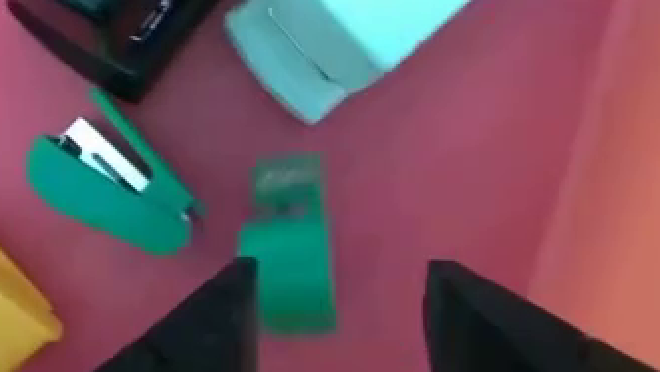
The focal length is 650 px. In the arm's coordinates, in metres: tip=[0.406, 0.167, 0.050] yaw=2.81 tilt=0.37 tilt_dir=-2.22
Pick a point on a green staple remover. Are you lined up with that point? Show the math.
Green staple remover: pixel (287, 247)
Where the gripper would land: (321, 265)
Gap right in the image ~ -0.006 m
Gap up in the image ~ 0.003 m
Image right, in the arm's axes = (cos(yaw), sin(yaw)) = (cos(2.81), sin(2.81)) = (-0.946, 0.326)
Image up, in the arm's axes = (-sin(yaw), cos(yaw)) = (-0.326, -0.946)
Move = gap right * image right + gap up * image up = -0.006 * (-0.946, 0.326) + 0.003 * (-0.326, -0.946) = (0.005, -0.005) m
Goal = tip + move = (0.406, 0.167) + (0.005, -0.005) = (0.411, 0.162) m
Length of the move = sqrt(0.005**2 + (-0.005)**2) = 0.007 m
Lined up (within 0.02 m)? 0.007 < 0.02, so yes
